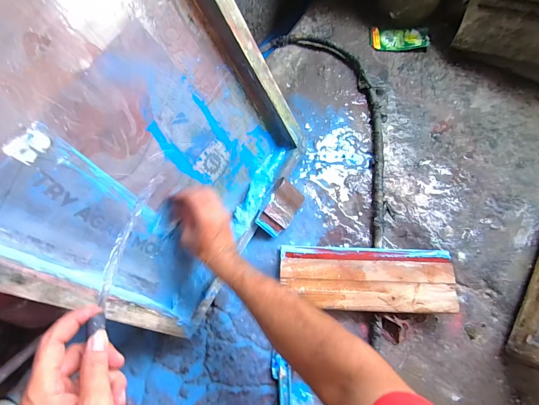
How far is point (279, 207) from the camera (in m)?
0.578
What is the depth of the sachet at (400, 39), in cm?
78.6
